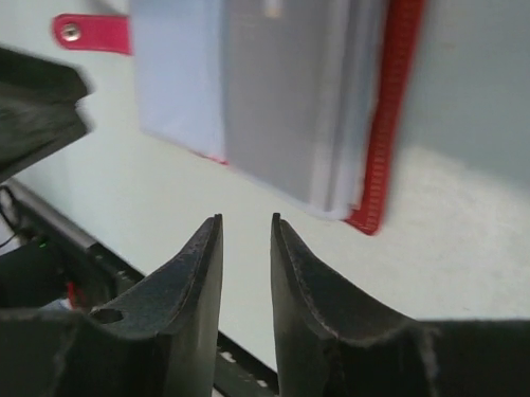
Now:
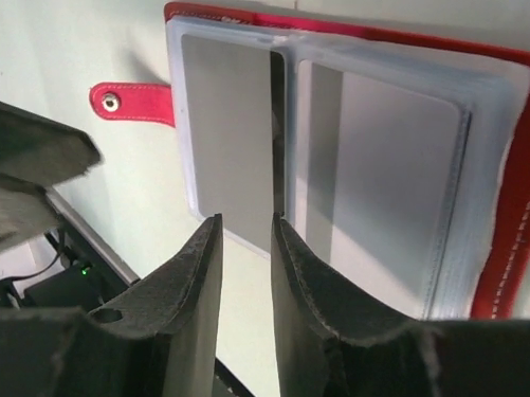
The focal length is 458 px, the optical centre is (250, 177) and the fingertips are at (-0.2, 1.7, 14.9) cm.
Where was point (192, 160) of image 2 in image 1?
[145, 85]
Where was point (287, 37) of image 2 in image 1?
out of view
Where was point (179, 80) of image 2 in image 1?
[135, 11]
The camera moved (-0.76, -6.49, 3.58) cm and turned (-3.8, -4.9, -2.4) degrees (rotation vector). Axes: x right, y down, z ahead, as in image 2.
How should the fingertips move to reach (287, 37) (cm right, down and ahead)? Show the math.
In image 1: out of view, so can't triangulate
Depth ≈ 14.6 cm
Right of the camera = (x - centre x) · depth / focal length = (287 - 250) · 14.6 / 458 = 1.2 cm
Down from the camera = (y - centre y) · depth / focal length = (37 - 177) · 14.6 / 458 = -4.5 cm
Offset = (right, down, depth) - fingertips = (1.2, -4.5, 14.6) - (-0.2, 1.7, 14.9) = (1.4, -6.2, -0.3) cm
Between the fingers? no
